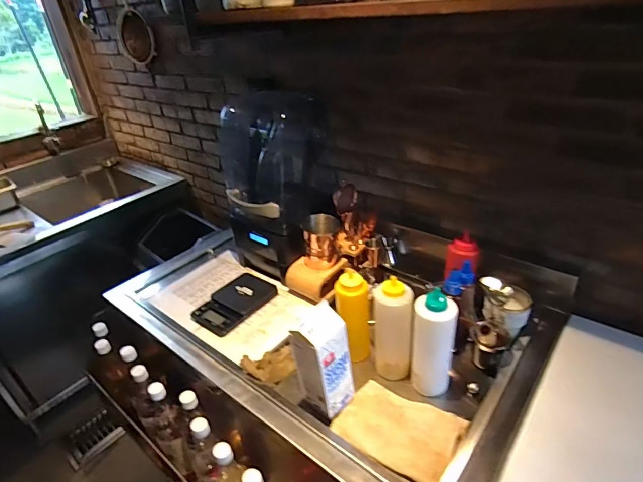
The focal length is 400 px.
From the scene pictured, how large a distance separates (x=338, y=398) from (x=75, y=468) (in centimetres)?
133.5

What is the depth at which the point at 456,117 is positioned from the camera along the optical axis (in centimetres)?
92.0

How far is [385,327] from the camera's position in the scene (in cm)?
76.8

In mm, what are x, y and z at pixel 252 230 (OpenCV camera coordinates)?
(-179, -27, 1044)

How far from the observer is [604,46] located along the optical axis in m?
0.65

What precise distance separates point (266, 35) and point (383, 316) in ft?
2.75

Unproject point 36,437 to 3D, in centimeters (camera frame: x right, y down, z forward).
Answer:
(-108.8, 75.0, 154.3)

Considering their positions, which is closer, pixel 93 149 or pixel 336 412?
pixel 336 412

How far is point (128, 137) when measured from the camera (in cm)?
188.6

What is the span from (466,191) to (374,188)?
0.26m

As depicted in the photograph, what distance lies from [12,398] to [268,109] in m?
1.39

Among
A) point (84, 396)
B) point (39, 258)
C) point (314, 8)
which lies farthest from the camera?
point (84, 396)

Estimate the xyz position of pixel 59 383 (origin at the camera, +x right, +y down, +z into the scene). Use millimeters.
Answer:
(-1047, 571, 1619)

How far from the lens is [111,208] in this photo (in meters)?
1.65

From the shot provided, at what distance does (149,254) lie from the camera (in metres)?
1.59

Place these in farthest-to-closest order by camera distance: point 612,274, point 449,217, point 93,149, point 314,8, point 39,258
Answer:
point 93,149, point 39,258, point 449,217, point 612,274, point 314,8

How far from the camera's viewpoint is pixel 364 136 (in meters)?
1.06

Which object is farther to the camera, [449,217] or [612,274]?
[449,217]

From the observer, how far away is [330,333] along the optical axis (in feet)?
2.23

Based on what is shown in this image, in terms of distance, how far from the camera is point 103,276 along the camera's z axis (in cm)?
171.8

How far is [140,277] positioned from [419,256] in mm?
800

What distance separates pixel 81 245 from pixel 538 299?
5.392ft
